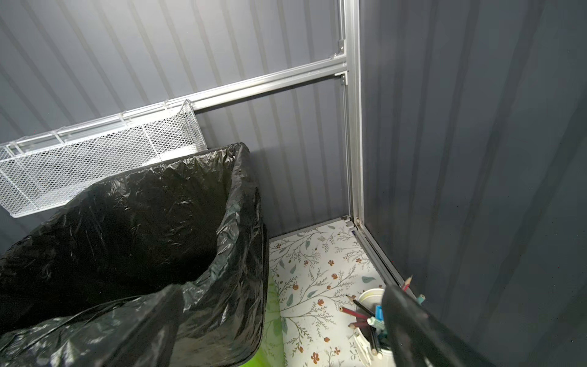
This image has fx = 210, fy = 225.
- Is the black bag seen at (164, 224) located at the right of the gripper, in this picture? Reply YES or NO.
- NO
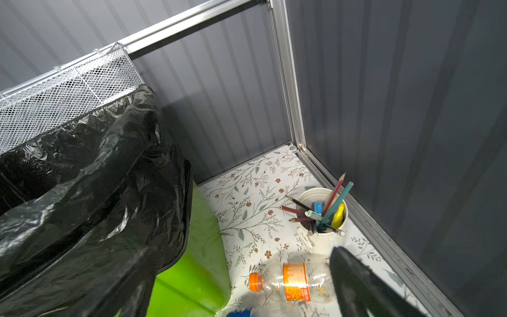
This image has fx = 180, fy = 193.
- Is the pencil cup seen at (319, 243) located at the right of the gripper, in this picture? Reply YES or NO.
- YES
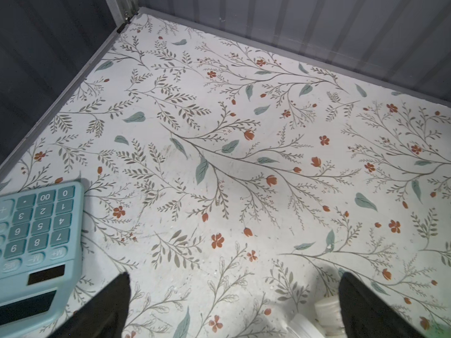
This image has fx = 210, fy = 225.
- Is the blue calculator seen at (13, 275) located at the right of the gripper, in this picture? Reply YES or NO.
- NO
